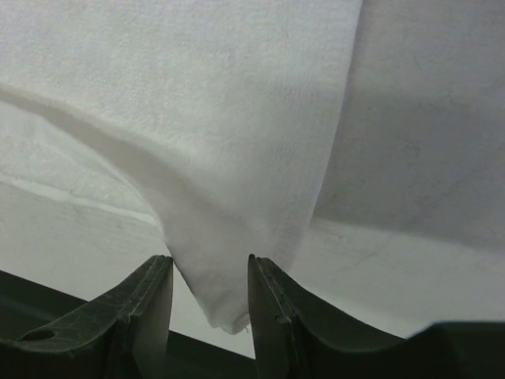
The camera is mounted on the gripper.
Input: Could you work out how far sideways the hand has to go to line up with the towel @ (x=174, y=100)?
Output: Left 10 mm
Input: What's the remaining forward stroke to the towel @ (x=174, y=100)?
A: 79 mm
B: 22 mm
C: 152 mm
D: 41 mm
Output: D
